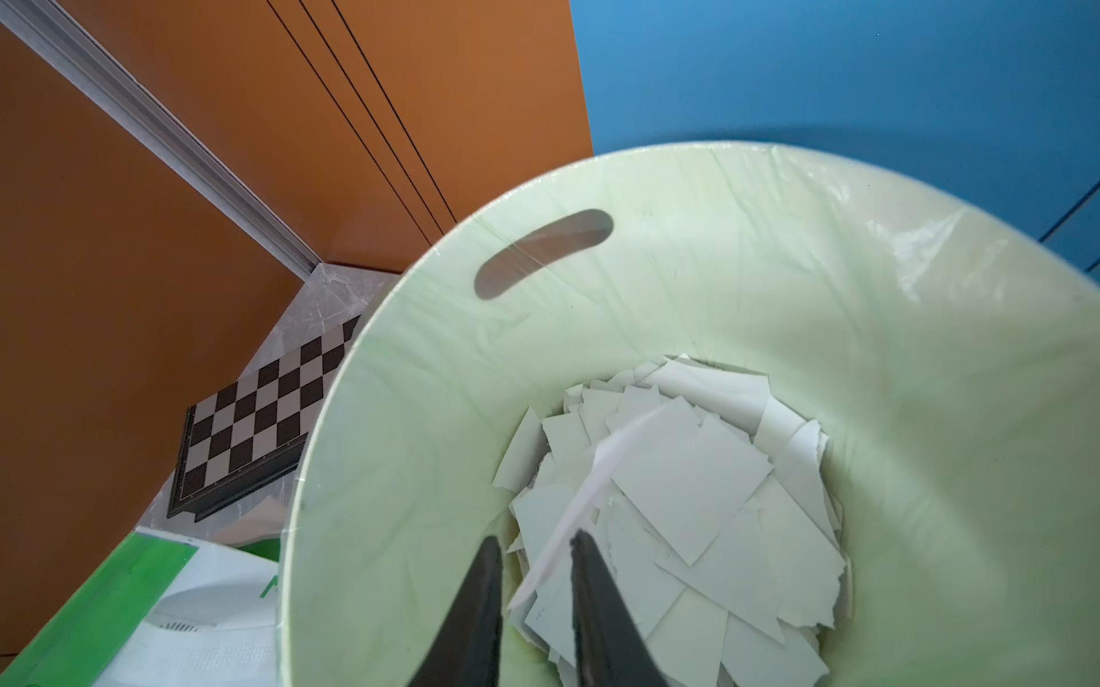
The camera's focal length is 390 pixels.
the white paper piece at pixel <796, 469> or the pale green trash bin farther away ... white paper piece
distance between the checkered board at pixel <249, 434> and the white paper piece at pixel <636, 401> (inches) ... 20
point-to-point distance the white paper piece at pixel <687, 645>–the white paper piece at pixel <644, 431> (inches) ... 5
